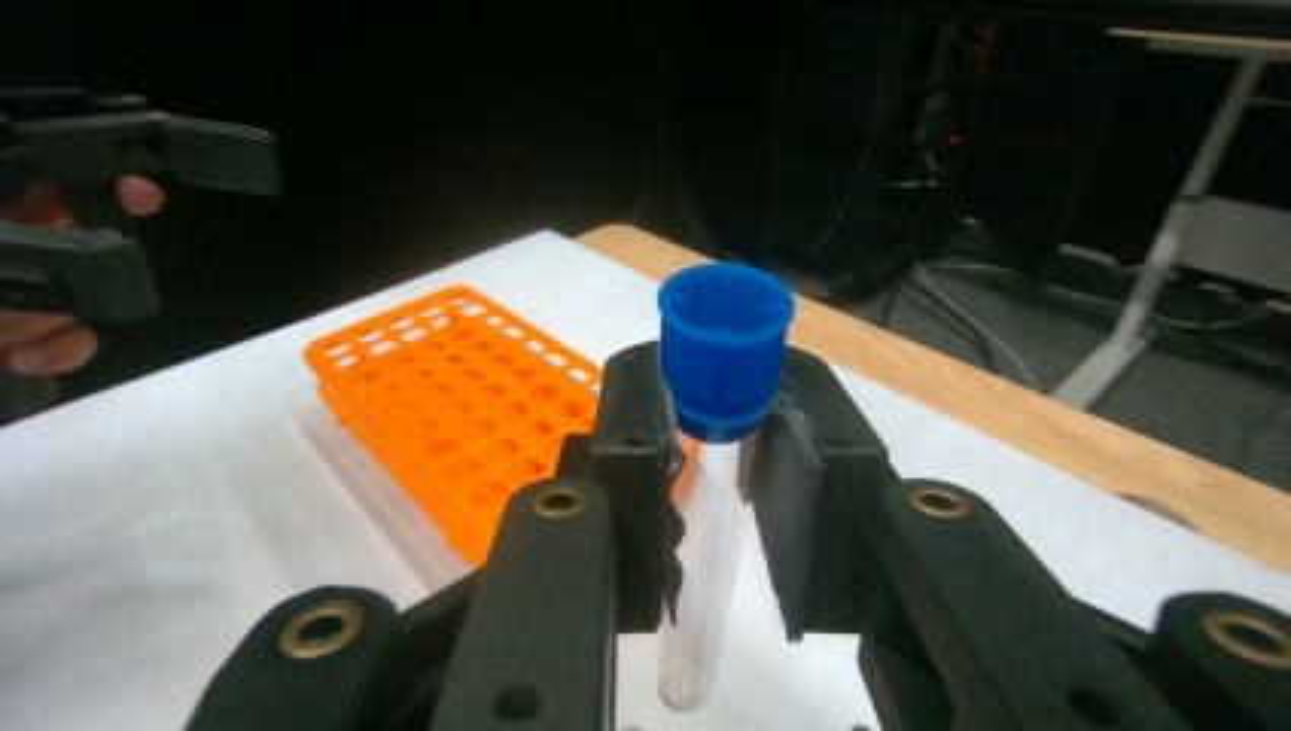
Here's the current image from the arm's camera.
Can you see whether the orange rack or the blue cap is farther from the camera?

orange rack

Find the distance between the blue cap @ (723, 300) and the orange rack @ (458, 391). Measure in centimetres.

33.4

Next: overall length of the blue cap. Measure in centimetres.

1.9

the blue cap, width
Measure in centimetres.

1.3

